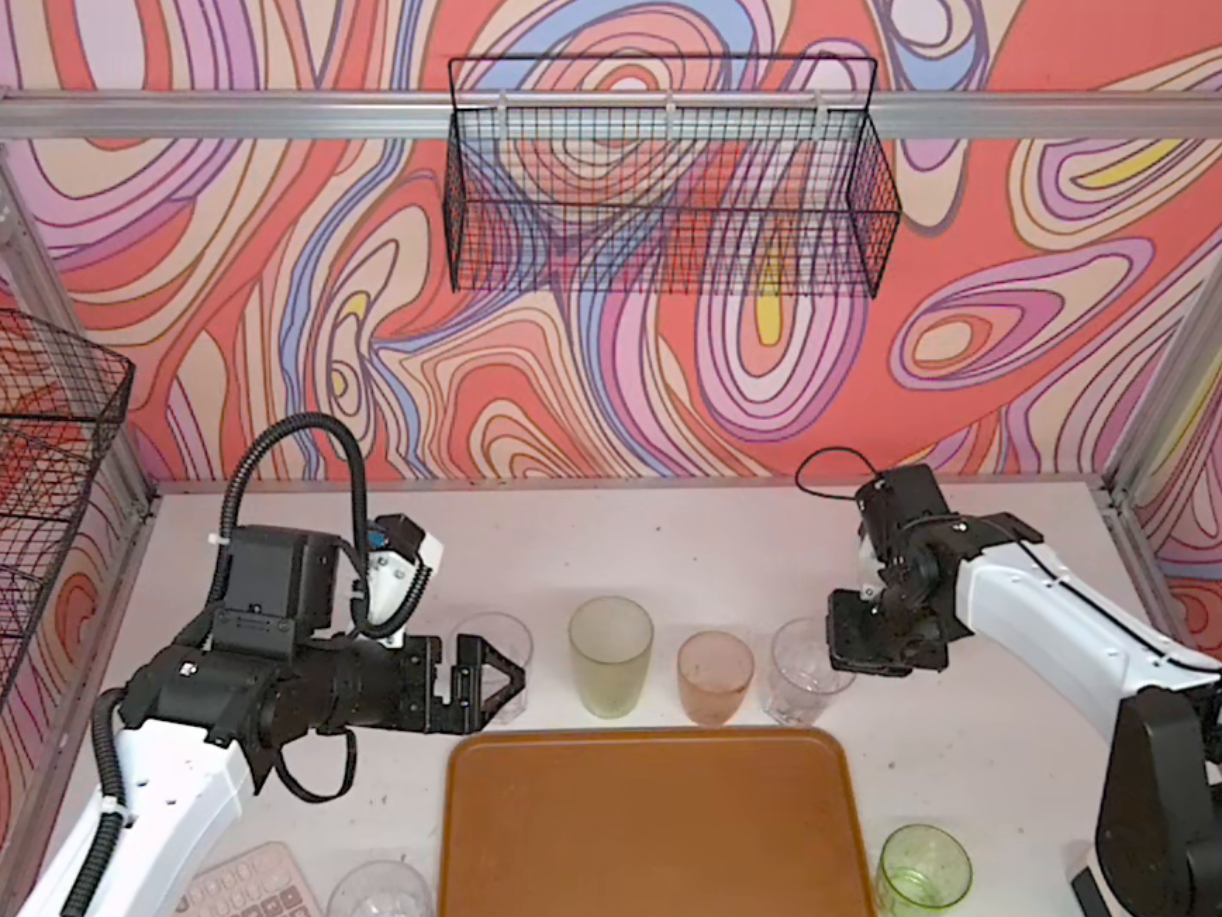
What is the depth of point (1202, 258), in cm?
104.8
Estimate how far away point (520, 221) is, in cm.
102.5
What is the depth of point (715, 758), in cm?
99.4
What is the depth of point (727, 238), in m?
1.04
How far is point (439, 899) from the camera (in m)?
0.90
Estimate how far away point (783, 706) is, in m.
1.00
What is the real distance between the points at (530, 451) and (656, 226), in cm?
32.2
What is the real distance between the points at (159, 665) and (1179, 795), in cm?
53.6
